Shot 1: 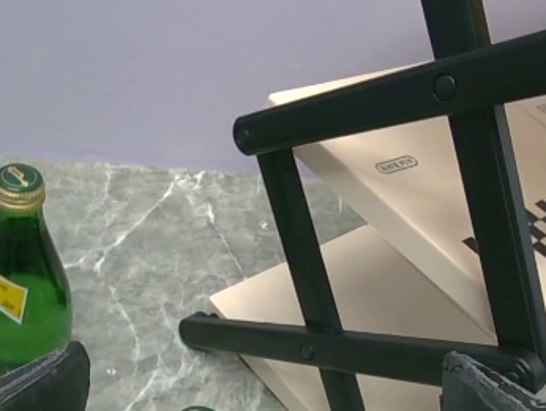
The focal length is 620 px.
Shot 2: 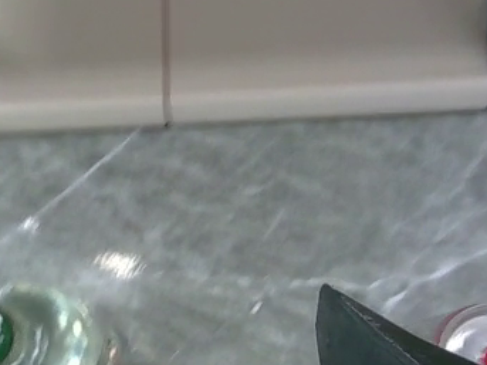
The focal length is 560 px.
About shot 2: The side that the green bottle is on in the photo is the left.
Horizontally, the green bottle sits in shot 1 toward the left.
